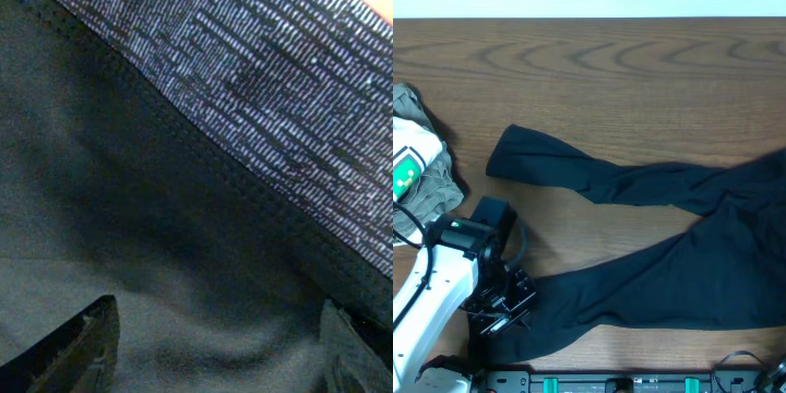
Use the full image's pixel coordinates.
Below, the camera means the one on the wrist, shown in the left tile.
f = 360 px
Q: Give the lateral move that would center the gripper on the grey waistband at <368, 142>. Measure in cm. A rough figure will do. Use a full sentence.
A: The horizontal offset in the image from the tool tip to the grey waistband at <368, 142> is 3 cm right.
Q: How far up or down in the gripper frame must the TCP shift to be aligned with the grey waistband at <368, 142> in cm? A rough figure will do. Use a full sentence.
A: From the hand camera's perspective, the grey waistband at <368, 142> is offset from the gripper centerline by 5 cm up.
